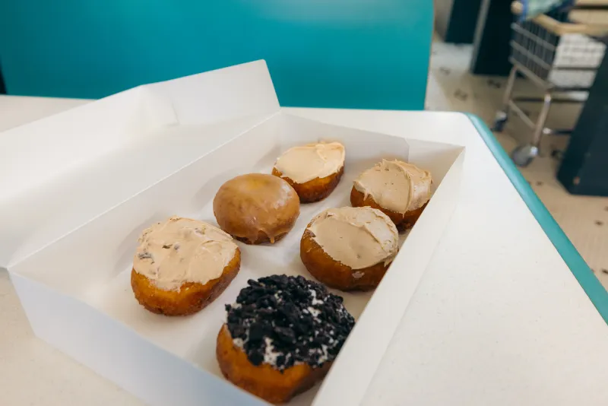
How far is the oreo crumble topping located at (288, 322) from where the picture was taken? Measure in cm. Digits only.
37.6

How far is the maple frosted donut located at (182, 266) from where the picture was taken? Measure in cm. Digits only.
45.0

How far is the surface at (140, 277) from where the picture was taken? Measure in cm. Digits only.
44.5

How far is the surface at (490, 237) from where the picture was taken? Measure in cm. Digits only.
51.2

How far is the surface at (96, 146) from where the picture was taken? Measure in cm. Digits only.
60.1

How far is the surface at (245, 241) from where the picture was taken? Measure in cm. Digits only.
53.0

